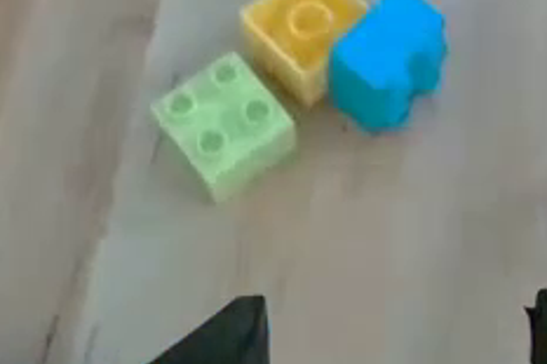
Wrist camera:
The answer for where the yellow block seen at x=299, y=19 is vertically in the image relative to the light green block seen at x=224, y=125 is up.
The side of the image the yellow block seen at x=299, y=19 must move toward to reach the blue block seen at x=386, y=55 is the right.
Vertical direction in the photo, the blue block seen at x=386, y=55 to the light green block seen at x=224, y=125: down.
Which way the light green block seen at x=224, y=125 moves to reach the blue block seen at x=386, y=55, left or right in the image: right.
